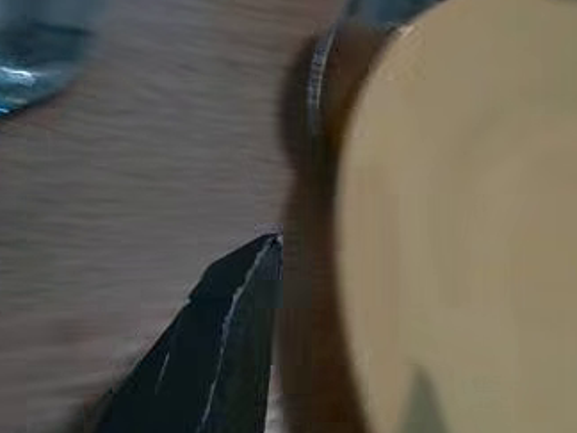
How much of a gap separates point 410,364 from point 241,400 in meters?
0.056

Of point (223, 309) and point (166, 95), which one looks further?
point (166, 95)

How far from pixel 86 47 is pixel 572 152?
5.28 inches

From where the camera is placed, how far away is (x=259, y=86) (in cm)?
17.4

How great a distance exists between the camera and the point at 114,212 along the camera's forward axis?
5.70 inches

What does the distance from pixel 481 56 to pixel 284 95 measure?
2.16 inches

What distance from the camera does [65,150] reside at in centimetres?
14.6

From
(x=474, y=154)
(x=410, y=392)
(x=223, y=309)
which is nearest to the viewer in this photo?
(x=223, y=309)

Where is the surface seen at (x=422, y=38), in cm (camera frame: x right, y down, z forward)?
(3.3, -4.3, 17.1)

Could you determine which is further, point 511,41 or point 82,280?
point 511,41

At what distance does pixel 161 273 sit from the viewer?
0.469 feet

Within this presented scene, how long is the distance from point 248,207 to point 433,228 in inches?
1.58

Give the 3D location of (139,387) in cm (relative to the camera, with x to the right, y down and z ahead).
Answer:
(-1.5, 1.7, 7.8)

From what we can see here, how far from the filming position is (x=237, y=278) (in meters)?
0.092

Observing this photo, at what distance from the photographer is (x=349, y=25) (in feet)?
0.587

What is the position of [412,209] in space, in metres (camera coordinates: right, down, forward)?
(0.027, -0.002, 0.152)

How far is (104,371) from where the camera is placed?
13.1 cm

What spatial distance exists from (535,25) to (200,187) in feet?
0.369

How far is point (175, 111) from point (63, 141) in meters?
0.025

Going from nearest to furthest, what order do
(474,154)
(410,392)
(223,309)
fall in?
1. (223,309)
2. (410,392)
3. (474,154)

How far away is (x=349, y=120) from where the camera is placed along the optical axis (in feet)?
0.493

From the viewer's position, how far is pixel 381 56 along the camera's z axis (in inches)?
6.40
